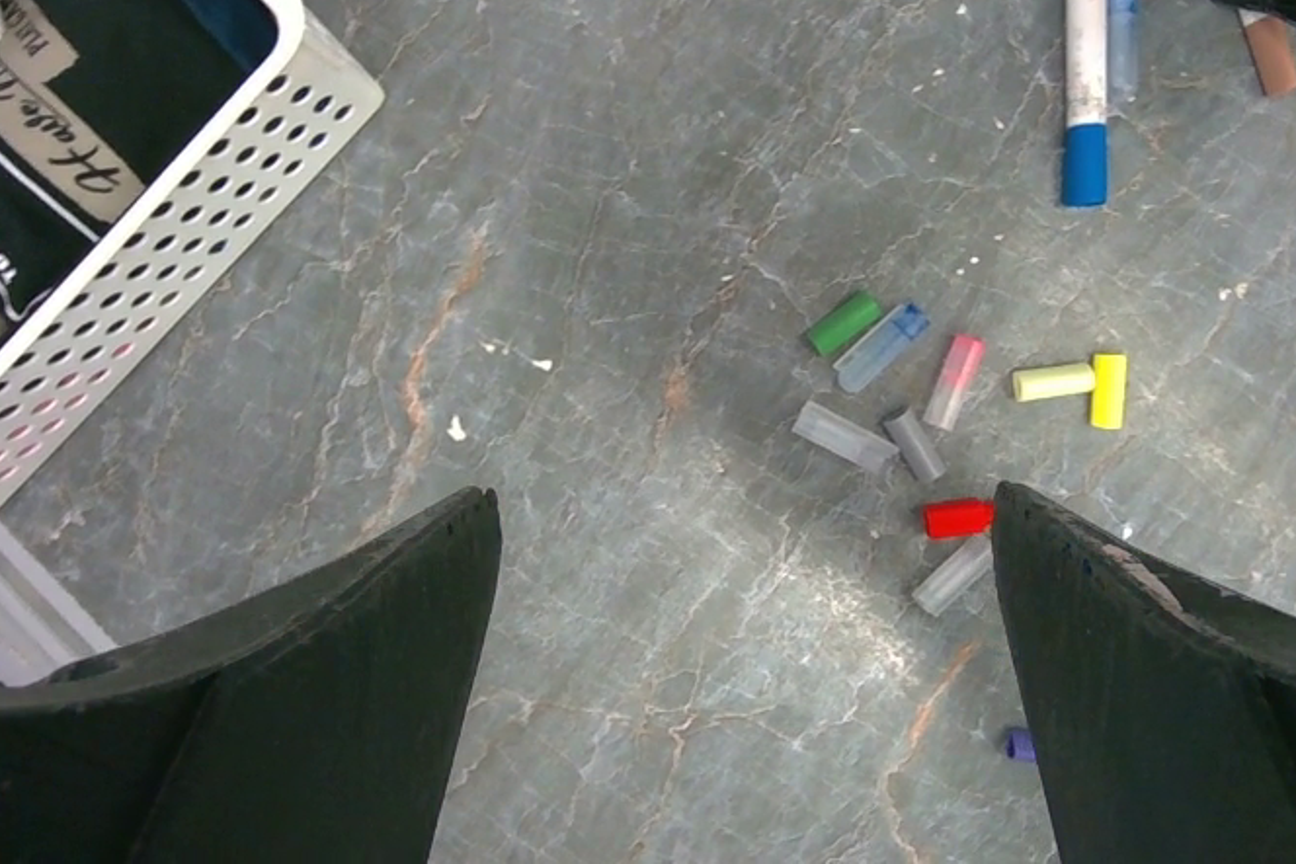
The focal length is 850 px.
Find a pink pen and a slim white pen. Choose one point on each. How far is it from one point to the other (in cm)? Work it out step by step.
Pink pen: at (961, 365), depth: about 34.3 cm
Slim white pen: at (1088, 6), depth: about 32.6 cm
Difference in the image plane: about 14.6 cm
Depth difference = 34.3 - 32.6 = 1.7 cm
Distance = sqrt(difference in the image plane^2 + depth difference^2) = sqrt(14.6^2 + 1.7^2) = 14.7 cm
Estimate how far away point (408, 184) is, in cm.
35.2
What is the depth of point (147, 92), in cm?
28.4
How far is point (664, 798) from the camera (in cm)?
37.2
